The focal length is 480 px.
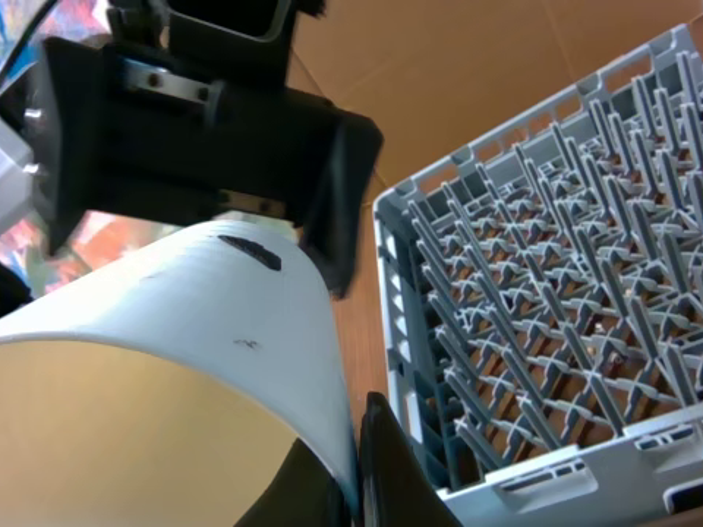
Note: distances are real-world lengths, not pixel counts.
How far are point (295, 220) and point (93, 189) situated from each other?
0.285 ft

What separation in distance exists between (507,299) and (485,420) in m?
0.156

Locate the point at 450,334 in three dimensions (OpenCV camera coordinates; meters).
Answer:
(0.105, 0.076, 0.510)

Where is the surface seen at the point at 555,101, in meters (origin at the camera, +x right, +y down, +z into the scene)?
(0.276, -0.219, 0.642)

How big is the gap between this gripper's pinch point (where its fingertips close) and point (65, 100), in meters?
0.138

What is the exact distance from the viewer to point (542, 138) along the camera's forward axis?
66.7cm

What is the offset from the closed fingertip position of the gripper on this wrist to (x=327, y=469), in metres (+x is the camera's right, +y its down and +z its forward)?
(-0.002, -0.005, -0.026)

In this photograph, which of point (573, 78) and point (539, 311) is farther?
point (573, 78)

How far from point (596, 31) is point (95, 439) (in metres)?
0.920

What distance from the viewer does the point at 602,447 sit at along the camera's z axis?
30.2cm

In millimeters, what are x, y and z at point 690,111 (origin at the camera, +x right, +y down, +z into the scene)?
(354, -158, 495)

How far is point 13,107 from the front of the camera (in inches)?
9.94

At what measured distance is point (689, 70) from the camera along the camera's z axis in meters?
0.578

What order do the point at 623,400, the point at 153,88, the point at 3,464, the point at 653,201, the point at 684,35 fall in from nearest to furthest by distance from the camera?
1. the point at 3,464
2. the point at 153,88
3. the point at 623,400
4. the point at 653,201
5. the point at 684,35

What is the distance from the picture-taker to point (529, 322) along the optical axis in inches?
19.79

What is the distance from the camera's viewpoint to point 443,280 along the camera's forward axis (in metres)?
0.625

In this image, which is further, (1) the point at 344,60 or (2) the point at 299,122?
(1) the point at 344,60

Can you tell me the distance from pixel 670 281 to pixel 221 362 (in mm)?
510

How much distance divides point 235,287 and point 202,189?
0.458 ft

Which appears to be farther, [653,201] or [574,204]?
[574,204]

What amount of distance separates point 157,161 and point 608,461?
1.062ft

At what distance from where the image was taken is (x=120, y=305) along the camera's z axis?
0.205ft

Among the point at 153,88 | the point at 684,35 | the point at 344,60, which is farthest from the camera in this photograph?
the point at 344,60

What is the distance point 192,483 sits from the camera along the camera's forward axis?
9.9 cm

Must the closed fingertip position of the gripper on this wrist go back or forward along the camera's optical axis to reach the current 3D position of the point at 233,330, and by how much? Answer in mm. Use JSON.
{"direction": "back", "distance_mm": 29}

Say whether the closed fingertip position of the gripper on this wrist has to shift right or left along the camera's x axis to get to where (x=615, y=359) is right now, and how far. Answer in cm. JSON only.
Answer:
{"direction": "right", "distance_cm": 24.3}

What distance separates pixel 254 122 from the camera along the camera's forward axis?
0.645 feet
